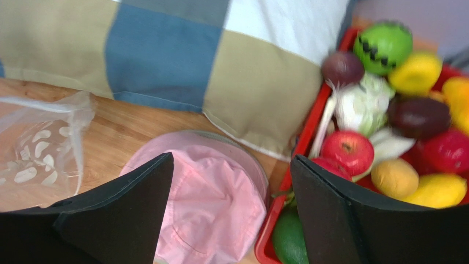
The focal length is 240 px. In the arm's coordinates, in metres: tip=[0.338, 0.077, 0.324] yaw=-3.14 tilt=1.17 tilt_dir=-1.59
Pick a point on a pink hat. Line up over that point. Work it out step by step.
Pink hat: pixel (215, 212)
Spot straight below the gripper: (224, 182)
Gap right in the image ≈ -0.011 m
Gap up in the image ≈ -0.040 m
Image right, in the arm's axes = (cos(yaw), sin(yaw)) = (cos(-3.14), sin(-3.14)) = (-1.000, -0.002)
Image up, in the arm's axes = (-sin(yaw), cos(yaw)) = (0.002, -1.000)
Move = gap right · image right + gap up · image up = -0.011 · (-1.000, -0.002) + (-0.040) · (0.002, -1.000) = (0.011, 0.040) m
Goal = tip + move = (0.338, 0.077) + (0.011, 0.040) = (0.349, 0.117) m
Distance to move = √(0.011² + 0.040²) = 0.041 m
Already lined up (within 0.02 m)? 0.041 ≥ 0.02, so no
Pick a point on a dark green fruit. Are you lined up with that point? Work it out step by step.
Dark green fruit: pixel (419, 117)
Spot straight below the gripper: (224, 182)
Gap right in the image ≈ 0.303 m
Gap up in the image ≈ 0.098 m
Image right, in the arm's axes = (cos(yaw), sin(yaw)) = (cos(-3.14), sin(-3.14)) = (-1.000, -0.002)
Image up, in the arm's axes = (-sin(yaw), cos(yaw)) = (0.002, -1.000)
Move = gap right · image right + gap up · image up = 0.303 · (-1.000, -0.002) + 0.098 · (0.002, -1.000) = (-0.303, -0.099) m
Goal = tip + move = (0.338, 0.077) + (-0.303, -0.099) = (0.035, -0.022) m
Distance to move = √((-0.303)² + (-0.099)²) = 0.319 m
Lined up (within 0.02 m)? 0.319 ≥ 0.02, so no
